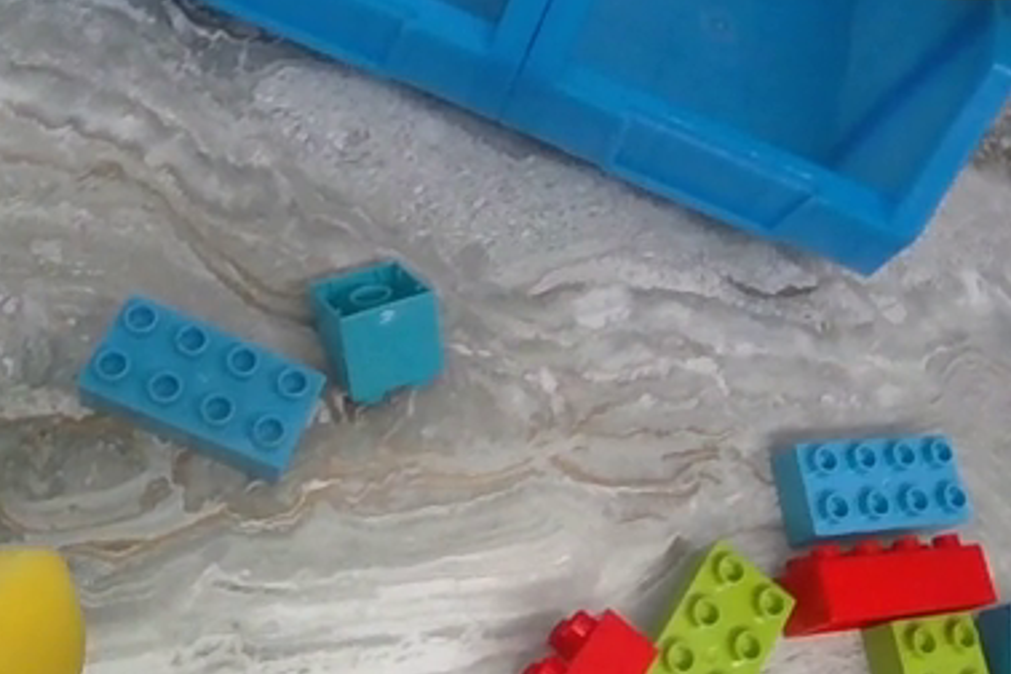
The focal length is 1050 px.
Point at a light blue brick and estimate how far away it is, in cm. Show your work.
Location: (220, 394)
Edge pixels: (102, 345), (303, 431)
Apparent size = sqrt((303 - 102)^2 + (431 - 345)^2) = 219 px
Physical size ≈ 6.2 cm
Depth = focal length * physical size / apparent size = 1050 * 6.2 / 219 = 29.7 cm
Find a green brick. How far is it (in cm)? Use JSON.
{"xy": [718, 635], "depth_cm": 31.8}
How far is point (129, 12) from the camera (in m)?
0.38
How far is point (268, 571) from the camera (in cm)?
30.5
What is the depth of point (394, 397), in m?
0.34
